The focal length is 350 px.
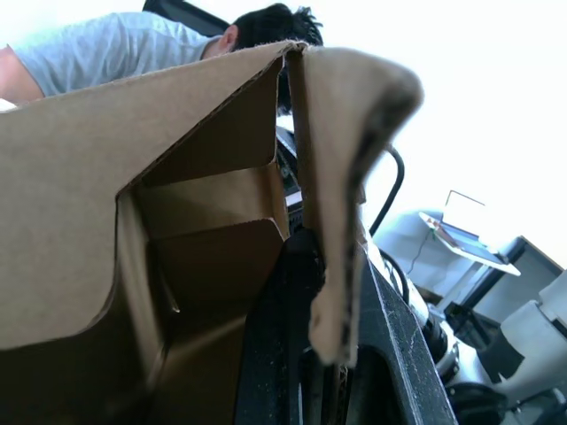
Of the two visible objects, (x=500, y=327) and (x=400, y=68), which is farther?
(x=500, y=327)

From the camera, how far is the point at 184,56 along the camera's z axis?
2.783 feet

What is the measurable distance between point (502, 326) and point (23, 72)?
874 mm

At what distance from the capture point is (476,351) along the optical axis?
0.336 meters

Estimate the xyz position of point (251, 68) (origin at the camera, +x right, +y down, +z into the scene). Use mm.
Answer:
(-5, -24, 59)

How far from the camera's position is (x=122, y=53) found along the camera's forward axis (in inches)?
30.99

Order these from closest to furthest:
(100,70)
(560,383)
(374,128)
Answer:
(374,128) → (560,383) → (100,70)

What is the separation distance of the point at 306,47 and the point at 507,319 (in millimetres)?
350

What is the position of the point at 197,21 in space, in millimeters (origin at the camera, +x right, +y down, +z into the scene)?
(-220, -497, 909)

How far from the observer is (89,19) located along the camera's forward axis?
793 millimetres

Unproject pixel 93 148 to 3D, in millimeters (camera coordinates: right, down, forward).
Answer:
(-30, -10, 56)

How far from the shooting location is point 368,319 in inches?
2.58

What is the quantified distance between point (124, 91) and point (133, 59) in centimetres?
87.1

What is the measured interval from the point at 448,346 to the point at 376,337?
30.9 cm

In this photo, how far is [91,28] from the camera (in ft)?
2.556

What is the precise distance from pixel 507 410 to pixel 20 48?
0.945 m

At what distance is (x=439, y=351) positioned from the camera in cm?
30.9

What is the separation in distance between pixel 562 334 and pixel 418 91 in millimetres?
329

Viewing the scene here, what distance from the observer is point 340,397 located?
0.061 m

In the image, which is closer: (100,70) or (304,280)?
(304,280)

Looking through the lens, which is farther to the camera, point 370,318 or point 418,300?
point 418,300

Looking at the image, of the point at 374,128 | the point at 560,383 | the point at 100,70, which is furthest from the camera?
the point at 100,70

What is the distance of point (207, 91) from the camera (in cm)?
5.8
